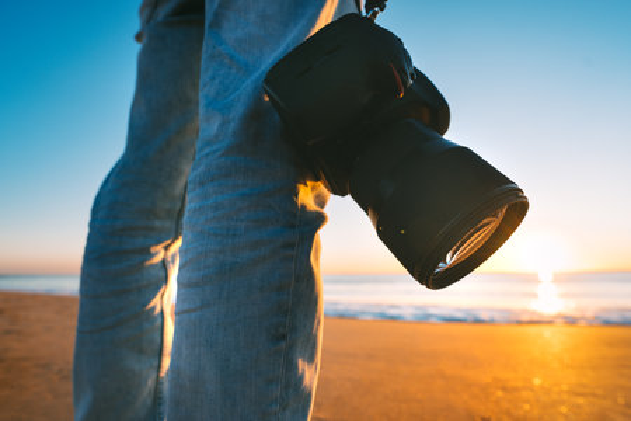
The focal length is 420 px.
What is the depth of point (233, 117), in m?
0.277
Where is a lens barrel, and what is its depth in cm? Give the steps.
Pixel: (433, 201)
Opposite edges: (365, 152), (498, 247)
Size in pixels = sqrt((498 - 365)^2 + (247 - 152)^2) = 163 px
Real size ≈ 10.5 cm
Depth = focal length * real size / size in pixels = 420 * 10.5 / 163 = 27.1 cm
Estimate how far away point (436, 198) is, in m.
0.256
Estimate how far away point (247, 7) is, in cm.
30.7
